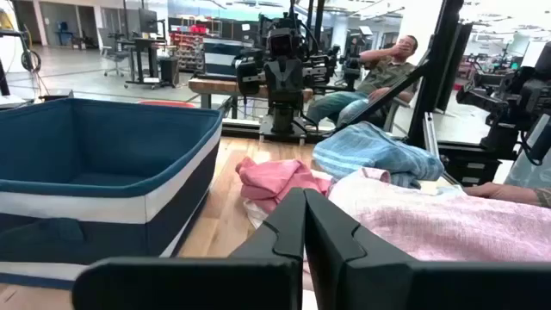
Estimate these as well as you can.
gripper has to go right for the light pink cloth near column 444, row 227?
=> Yep.
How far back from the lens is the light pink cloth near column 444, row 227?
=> 29.2 centimeters.
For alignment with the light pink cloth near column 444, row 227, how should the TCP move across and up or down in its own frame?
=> Right by 16.6 centimeters and down by 11.4 centimeters.
